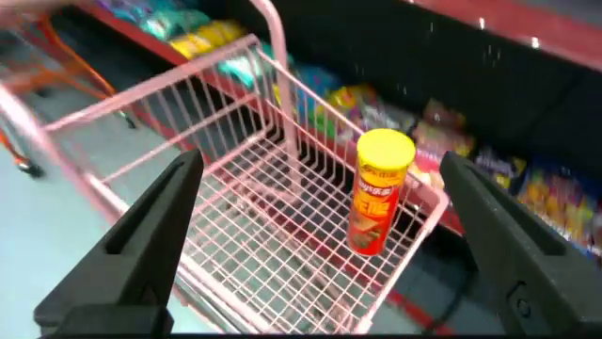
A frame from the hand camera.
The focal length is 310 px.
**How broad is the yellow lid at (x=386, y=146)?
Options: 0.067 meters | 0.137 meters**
0.067 meters

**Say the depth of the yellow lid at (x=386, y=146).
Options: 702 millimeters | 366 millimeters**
366 millimeters

